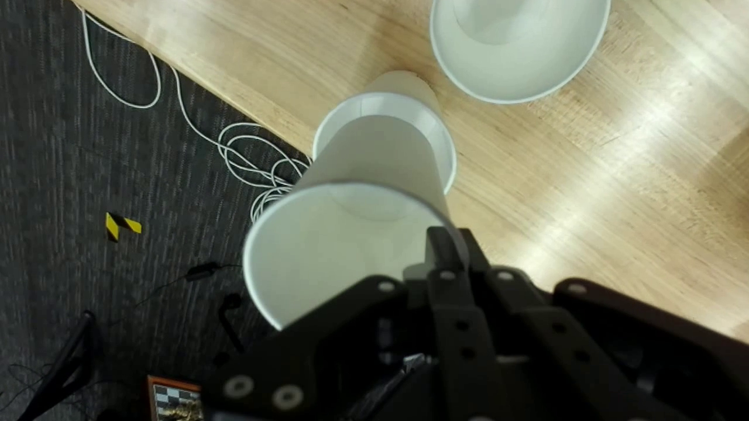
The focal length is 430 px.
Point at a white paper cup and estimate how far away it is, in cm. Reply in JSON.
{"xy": [513, 45], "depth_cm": 26.5}
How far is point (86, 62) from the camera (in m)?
1.386
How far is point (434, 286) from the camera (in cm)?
12.1
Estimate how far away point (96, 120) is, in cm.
149.4
